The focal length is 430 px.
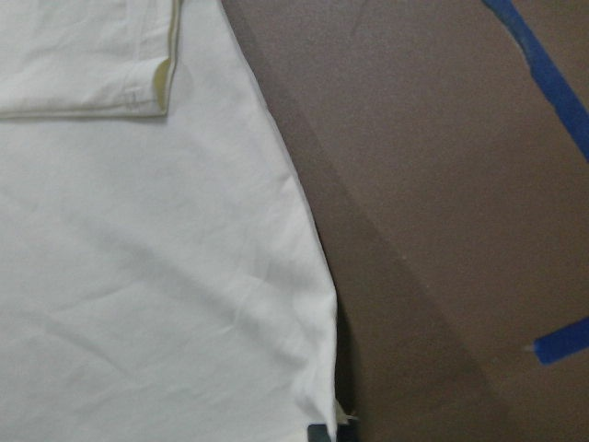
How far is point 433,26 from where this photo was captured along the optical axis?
19.5cm

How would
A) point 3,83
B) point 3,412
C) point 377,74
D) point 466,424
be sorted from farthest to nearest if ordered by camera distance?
point 3,83 > point 3,412 > point 377,74 > point 466,424

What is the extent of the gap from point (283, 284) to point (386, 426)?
2.90 inches

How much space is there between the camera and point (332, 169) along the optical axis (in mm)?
198

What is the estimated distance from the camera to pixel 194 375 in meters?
0.203

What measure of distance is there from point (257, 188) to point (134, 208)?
67mm

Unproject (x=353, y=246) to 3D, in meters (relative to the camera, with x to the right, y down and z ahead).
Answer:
(0.026, 0.012, 0.191)

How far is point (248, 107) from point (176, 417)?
0.154 metres

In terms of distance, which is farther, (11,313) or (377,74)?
(11,313)

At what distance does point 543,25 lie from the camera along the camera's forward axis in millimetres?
183

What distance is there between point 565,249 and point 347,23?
0.458 feet

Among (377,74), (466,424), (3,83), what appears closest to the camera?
(466,424)

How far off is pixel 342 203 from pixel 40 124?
0.586 feet

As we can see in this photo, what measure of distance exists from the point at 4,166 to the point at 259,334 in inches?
7.03

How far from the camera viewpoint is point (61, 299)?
8.86 inches

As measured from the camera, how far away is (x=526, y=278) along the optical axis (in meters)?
0.173

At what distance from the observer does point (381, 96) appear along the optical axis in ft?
0.645

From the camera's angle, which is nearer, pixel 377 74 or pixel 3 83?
pixel 377 74

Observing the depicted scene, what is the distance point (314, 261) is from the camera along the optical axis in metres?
0.190

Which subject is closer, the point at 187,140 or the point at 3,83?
the point at 187,140

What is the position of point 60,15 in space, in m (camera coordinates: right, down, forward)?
(-0.137, -0.119, 0.247)

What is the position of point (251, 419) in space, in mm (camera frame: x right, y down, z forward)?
(-20, 91, 193)

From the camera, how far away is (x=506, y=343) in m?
0.172
